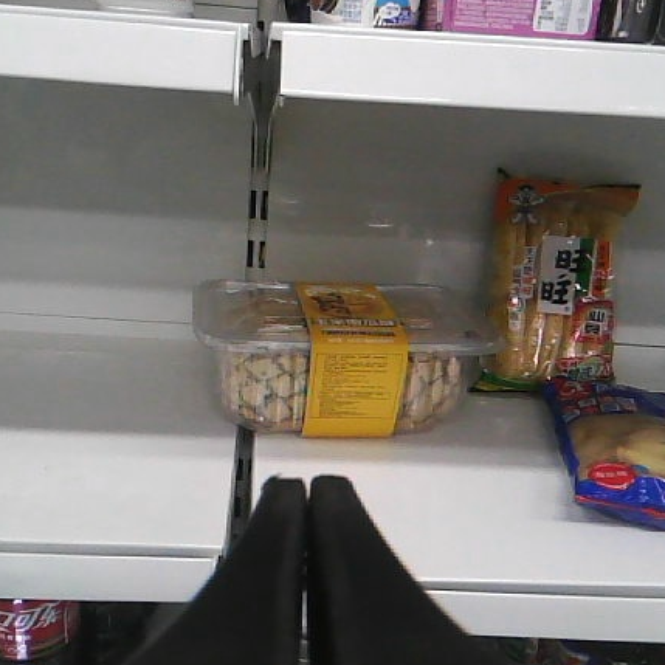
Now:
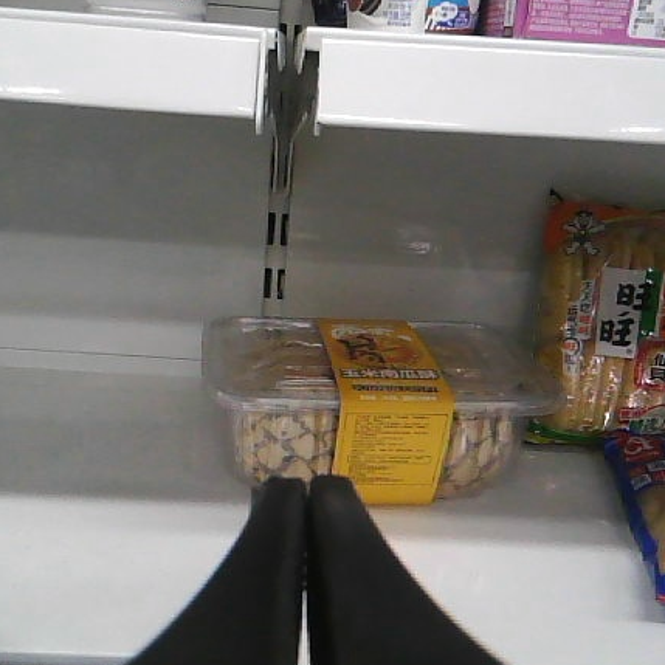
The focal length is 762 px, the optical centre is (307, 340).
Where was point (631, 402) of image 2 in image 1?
[569, 353]
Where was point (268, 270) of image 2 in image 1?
[251, 242]
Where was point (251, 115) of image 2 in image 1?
[230, 91]
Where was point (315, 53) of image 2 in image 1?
[278, 42]
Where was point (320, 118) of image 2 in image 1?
[283, 92]
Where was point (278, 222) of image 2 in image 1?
[259, 198]
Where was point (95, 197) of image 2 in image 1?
[94, 177]
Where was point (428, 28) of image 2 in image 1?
[376, 24]
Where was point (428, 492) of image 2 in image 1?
[389, 425]
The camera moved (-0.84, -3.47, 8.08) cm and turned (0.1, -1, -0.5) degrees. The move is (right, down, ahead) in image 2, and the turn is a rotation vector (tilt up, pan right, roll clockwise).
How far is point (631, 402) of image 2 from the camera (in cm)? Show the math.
Match in image 1: (569, 353)
Lens distortion: small
With the camera's turn undone = (569, 353) rotated by (-0.1, 1, 0.5) degrees = (584, 357)
Shift in x = 584 - 631 = -47 px
Pixels from centre = 584 - 307 = 277 px
Depth = (focal length * move right - pixels from centre * move ahead) / shift = (762 * (-0.84) - 277 * 8.08) / (-47) = (-640.08 - 2238.16) / (-47) = -2878.24 / (-47) = 61.2 cm
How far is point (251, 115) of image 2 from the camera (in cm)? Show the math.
Match in image 1: (230, 91)
Lens distortion: small
With the camera's turn undone = (230, 91) rotated by (-0.1, 1, 0.5) degrees = (246, 92)
Shift in y = 92 - 115 = -23 px
Pixels from centre = 92 - 340 = -248 px
Depth = (focal length * move down - pixels from centre * move ahead) / shift = (762 * (-3.47) - (-248) * 8.08) / (-23) = (-2644.14 - (-2003.84)) / (-23) = -640.3 / (-23) = 27.8 cm
